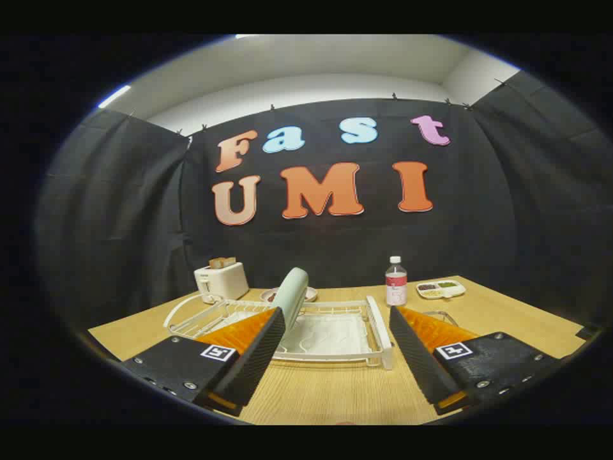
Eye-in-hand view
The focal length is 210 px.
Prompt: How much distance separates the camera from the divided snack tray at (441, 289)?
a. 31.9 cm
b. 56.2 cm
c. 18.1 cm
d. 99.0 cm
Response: b

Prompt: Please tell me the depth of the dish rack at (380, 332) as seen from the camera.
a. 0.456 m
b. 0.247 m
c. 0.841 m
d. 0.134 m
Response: b

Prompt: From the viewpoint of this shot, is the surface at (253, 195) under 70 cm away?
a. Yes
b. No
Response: b

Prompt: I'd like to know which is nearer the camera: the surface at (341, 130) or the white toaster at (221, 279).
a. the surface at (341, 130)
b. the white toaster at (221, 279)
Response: b

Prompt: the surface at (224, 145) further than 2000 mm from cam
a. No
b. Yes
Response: a

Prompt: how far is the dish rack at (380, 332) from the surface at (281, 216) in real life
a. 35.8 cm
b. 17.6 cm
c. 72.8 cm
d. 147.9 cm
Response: c

